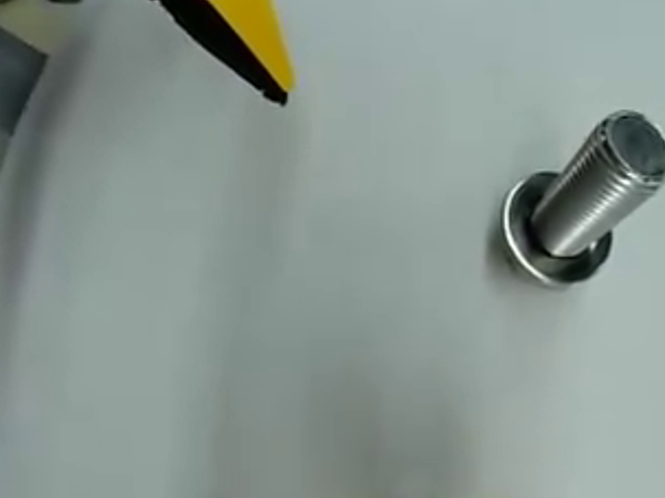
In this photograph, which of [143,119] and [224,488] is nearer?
[224,488]

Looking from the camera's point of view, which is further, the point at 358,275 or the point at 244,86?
the point at 244,86

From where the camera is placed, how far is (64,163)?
0.579 ft

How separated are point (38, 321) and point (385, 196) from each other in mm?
139

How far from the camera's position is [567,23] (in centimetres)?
17.4

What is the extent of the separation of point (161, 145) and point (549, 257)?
14.3 centimetres

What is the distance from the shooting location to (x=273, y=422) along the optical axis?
0.134m

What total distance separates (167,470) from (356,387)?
68 millimetres

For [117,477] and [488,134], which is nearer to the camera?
[117,477]

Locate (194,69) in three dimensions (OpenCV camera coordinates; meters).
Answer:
(-0.059, -0.077, 0.182)

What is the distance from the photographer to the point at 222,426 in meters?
0.135

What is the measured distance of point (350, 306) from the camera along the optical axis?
0.467 ft

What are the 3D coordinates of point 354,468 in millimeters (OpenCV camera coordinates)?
(5, 64, 127)

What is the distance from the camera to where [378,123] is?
0.162m

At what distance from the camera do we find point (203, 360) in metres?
0.142

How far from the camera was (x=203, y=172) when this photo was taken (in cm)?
16.4

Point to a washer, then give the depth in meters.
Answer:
(534, 257), 0.125 meters

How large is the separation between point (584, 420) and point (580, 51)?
0.493 feet
